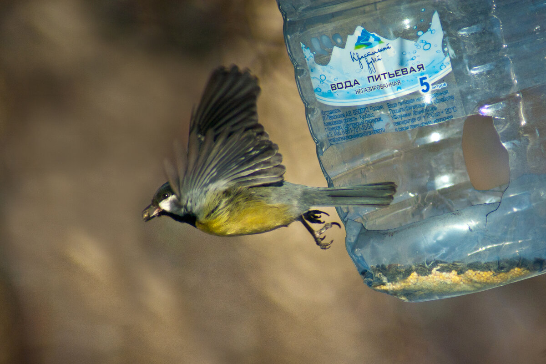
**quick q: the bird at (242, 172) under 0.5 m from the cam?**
yes

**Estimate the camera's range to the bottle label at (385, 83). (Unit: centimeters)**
33.7 cm

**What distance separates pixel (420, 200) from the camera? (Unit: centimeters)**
44.2 cm

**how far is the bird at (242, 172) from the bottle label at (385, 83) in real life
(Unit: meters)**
0.107 m

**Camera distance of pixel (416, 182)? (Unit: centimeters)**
44.8 cm

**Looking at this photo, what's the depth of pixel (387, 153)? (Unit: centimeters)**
45.1 cm

